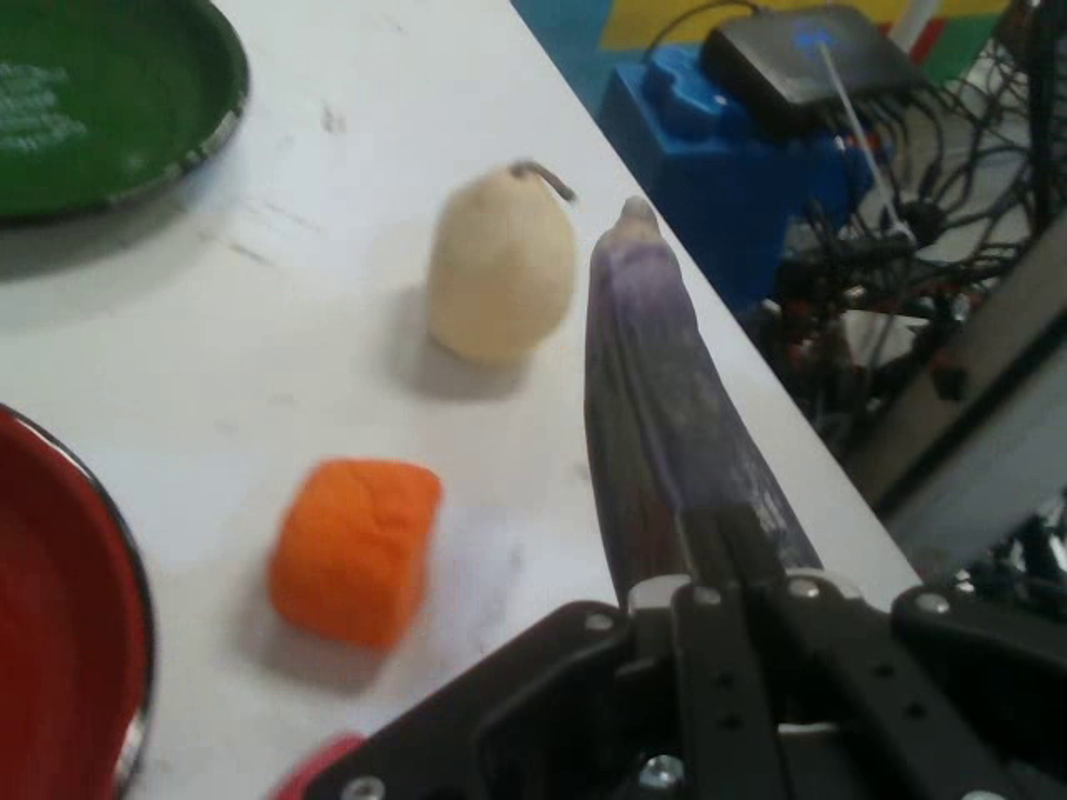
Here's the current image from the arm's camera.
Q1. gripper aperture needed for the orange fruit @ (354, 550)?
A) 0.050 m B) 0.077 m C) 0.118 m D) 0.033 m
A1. A

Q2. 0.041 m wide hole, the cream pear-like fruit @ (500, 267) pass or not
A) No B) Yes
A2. A

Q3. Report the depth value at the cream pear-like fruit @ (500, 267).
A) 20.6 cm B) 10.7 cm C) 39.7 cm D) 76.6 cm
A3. C

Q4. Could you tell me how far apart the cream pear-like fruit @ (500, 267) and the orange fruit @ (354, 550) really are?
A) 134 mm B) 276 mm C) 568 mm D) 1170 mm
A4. A

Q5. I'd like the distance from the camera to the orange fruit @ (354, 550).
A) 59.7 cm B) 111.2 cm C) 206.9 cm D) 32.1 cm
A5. D

